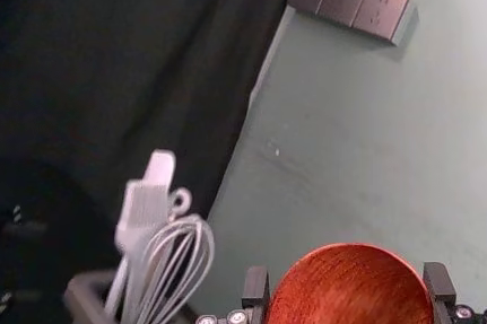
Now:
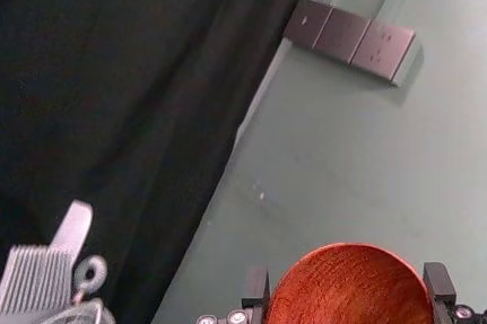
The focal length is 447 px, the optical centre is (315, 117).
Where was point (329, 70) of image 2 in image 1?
[332, 34]
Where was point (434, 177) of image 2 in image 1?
[432, 125]
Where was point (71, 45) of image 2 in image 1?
[96, 25]
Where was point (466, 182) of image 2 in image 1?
[460, 127]
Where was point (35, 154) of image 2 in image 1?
[71, 126]
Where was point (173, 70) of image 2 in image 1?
[188, 42]
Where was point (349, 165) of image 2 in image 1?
[355, 119]
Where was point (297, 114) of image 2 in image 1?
[305, 76]
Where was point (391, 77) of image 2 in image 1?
[390, 37]
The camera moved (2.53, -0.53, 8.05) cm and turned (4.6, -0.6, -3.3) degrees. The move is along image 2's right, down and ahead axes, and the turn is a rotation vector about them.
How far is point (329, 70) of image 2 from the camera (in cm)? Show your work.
In image 1: (332, 34)
Lens distortion: small
Corrected for the turn = (332, 34) rotated by (-4.6, 0.6, 3.3) degrees = (340, 72)
Parallax in x = 340 − 329 = 11 px
Pixels from centre = 340 − 315 = 25 px
Depth = (focal length × move right − pixels from centre × move ahead) / parallax = (447 × 2.53 − 25 × 8.05) / 11 = (1130.91 − 201.25) / 11 = 929.66 / 11 = 84.5 cm
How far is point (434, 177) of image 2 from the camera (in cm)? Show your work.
In image 1: (432, 125)
Lens distortion: small
Corrected for the turn = (432, 125) rotated by (-4.6, 0.6, 3.3) degrees = (436, 168)
Parallax in y = 168 − 177 = -9 px, too small to triangulate
Depth ≈ 68.8 cm
